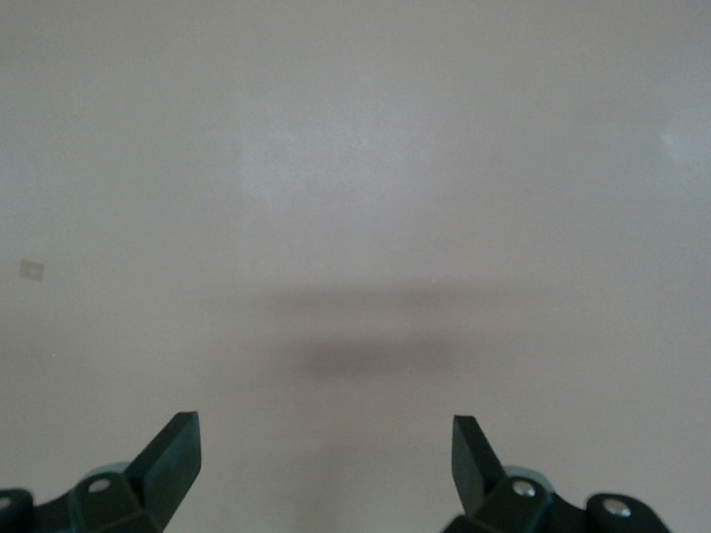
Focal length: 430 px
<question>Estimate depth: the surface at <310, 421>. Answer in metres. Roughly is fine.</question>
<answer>0.59</answer>
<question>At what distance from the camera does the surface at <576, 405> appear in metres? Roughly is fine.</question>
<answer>0.60</answer>
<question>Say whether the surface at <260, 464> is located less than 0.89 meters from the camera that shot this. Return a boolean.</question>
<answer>true</answer>
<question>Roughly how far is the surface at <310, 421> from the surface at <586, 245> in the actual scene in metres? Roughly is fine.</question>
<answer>0.44</answer>
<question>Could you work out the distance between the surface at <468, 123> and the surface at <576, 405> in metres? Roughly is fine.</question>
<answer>0.41</answer>
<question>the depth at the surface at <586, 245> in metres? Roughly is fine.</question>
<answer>0.57</answer>
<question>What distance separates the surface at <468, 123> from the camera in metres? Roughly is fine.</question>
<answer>0.55</answer>
